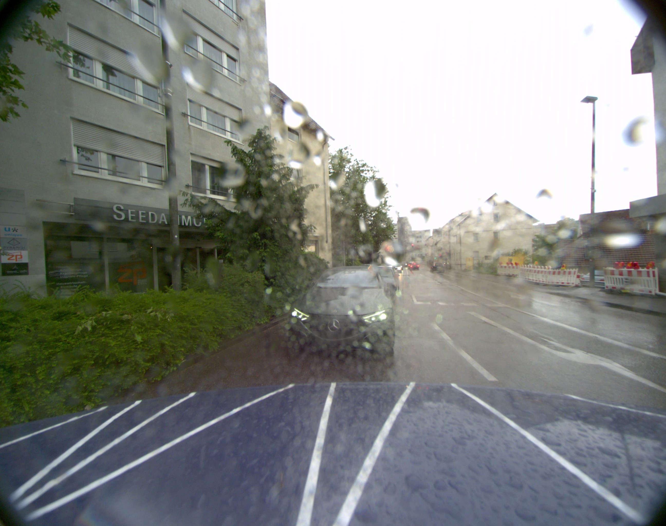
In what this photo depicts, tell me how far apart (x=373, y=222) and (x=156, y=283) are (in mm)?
22634

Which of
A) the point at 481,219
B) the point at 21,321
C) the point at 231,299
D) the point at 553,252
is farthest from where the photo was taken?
the point at 553,252

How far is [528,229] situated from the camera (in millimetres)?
34730

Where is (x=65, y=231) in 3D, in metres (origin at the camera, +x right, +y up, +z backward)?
(-9.05, 1.16, -7.88)

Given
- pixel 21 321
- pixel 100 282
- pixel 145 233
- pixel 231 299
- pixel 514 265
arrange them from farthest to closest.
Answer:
pixel 514 265 → pixel 100 282 → pixel 145 233 → pixel 231 299 → pixel 21 321

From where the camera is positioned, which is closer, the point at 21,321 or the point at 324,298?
the point at 21,321

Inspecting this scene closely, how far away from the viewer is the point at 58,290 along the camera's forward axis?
8.03 meters

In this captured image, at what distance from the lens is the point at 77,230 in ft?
22.1

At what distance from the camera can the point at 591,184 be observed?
12320mm

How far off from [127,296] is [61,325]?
27.4 feet

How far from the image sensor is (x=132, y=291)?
9.58 m

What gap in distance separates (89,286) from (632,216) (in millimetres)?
21314

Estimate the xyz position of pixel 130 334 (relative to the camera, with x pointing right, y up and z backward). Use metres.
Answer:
(-2.66, -0.90, -3.06)

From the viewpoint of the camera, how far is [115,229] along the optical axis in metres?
7.17

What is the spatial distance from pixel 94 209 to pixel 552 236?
288ft

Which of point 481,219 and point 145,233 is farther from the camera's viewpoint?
point 481,219

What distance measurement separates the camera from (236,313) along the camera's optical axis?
5.21 metres

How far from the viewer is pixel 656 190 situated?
9.07 m

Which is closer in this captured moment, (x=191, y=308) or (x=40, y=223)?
(x=191, y=308)

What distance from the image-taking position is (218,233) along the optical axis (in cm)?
665

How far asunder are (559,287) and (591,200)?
5580 mm

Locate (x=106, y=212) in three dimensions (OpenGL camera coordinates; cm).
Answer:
(-677, 159, -694)

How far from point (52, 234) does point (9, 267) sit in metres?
2.61
